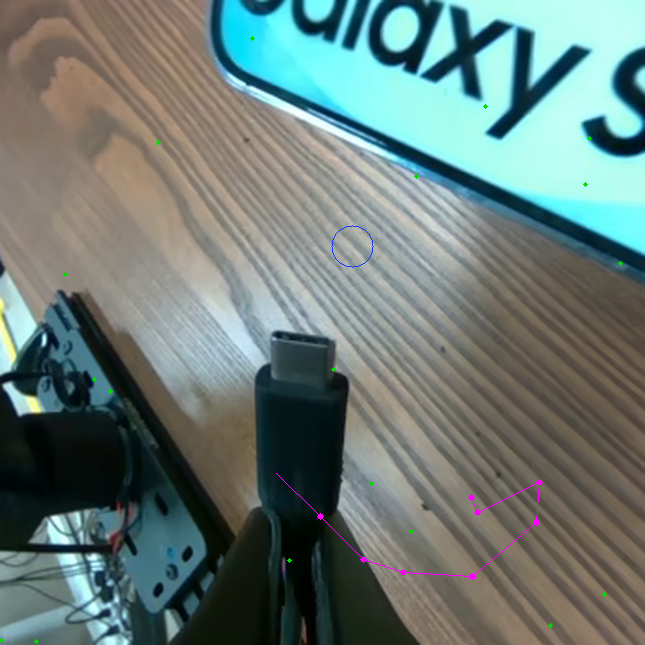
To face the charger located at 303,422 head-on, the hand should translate zero inches right and one inch up.
